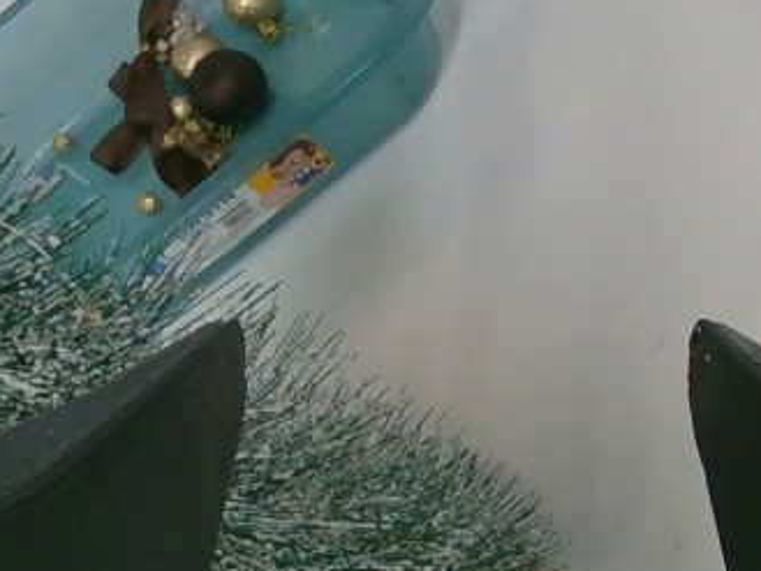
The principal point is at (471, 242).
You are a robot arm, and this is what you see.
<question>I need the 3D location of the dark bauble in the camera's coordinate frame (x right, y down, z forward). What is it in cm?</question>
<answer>-14.6, -9.2, 53.9</answer>
